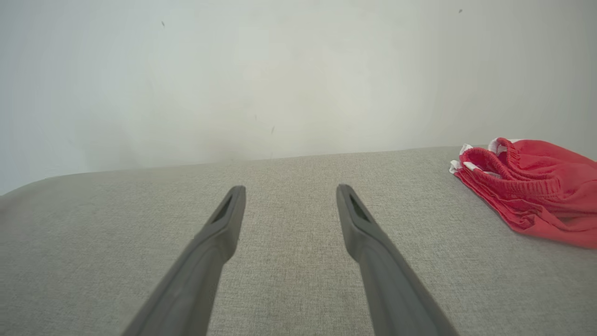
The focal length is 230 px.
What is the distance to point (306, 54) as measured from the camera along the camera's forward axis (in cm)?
46.0

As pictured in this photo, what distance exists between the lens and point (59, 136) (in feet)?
2.00

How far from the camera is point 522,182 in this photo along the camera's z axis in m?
0.21

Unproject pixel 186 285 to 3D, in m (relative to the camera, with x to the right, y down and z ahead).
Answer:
(-0.031, 0.028, 0.062)

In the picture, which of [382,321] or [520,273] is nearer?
[382,321]

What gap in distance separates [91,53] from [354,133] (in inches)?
24.65

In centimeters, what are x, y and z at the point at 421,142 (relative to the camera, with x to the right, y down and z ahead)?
(28.1, -9.7, 52.0)

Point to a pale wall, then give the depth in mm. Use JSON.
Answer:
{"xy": [279, 69], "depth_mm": 479}

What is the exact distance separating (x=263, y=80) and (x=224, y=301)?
1.467ft

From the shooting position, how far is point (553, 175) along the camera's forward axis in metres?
0.20

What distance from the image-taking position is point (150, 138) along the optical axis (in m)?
0.59

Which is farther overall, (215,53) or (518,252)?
(215,53)

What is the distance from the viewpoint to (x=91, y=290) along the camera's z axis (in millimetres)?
196

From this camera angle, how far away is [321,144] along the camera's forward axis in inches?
21.65

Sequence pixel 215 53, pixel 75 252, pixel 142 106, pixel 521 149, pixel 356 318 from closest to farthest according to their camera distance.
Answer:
pixel 356 318, pixel 75 252, pixel 521 149, pixel 215 53, pixel 142 106

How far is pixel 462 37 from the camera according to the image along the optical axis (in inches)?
16.43

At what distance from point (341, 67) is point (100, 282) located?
1.640ft

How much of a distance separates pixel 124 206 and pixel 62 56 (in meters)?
0.50
